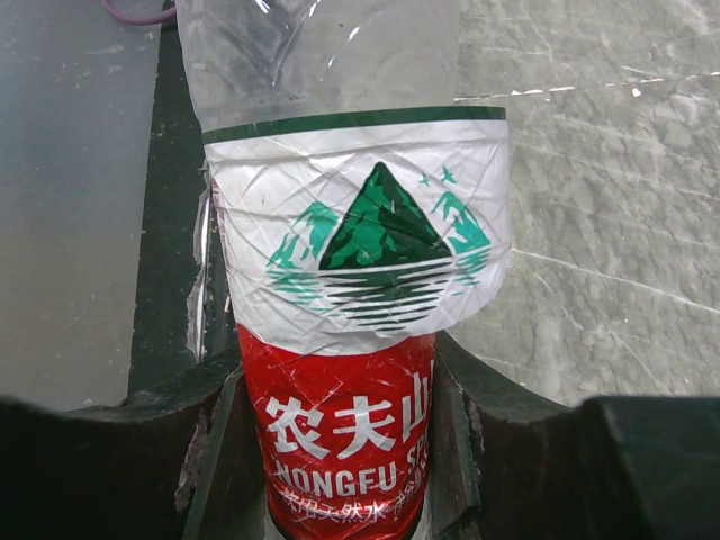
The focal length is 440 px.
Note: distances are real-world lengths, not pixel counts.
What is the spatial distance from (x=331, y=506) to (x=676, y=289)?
28.2 centimetres

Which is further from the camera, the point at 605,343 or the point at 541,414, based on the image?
the point at 605,343

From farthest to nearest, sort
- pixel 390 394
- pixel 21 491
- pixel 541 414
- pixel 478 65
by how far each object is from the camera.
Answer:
pixel 478 65
pixel 390 394
pixel 541 414
pixel 21 491

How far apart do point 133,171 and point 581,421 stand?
0.389 meters

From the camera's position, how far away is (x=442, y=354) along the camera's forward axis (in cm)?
10.2

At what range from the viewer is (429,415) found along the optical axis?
9.6 centimetres

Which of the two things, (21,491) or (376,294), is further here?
(376,294)

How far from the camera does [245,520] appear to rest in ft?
0.308

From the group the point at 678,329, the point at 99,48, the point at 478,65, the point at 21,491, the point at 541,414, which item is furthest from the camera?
the point at 99,48

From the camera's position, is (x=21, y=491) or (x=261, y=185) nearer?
(x=21, y=491)

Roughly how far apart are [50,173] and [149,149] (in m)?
0.090

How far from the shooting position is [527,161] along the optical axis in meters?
0.314

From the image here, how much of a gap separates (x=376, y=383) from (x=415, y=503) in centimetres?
3.8

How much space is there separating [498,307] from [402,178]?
24.2cm

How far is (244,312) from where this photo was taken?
82mm

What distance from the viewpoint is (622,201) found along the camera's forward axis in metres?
0.298

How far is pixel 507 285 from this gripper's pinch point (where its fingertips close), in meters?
0.176

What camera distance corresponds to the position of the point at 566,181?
0.307 metres

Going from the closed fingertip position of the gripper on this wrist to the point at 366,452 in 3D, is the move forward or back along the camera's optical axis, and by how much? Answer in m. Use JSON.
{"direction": "back", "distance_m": 0.062}

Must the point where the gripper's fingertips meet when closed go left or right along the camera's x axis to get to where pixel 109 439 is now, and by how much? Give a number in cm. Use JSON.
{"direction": "left", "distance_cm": 2.2}

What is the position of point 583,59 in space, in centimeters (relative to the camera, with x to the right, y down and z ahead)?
(16.1, -15.6, 32.7)

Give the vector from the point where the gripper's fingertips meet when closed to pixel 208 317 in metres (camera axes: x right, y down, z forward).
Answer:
(-0.108, 0.017, 0.165)

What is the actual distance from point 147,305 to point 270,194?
11.55 inches

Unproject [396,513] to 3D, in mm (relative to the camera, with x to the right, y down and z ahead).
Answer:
(6, 54, 96)

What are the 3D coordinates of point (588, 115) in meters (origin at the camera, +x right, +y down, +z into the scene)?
(0.159, -0.110, 0.316)

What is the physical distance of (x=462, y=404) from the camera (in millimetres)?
75

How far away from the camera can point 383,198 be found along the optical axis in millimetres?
68
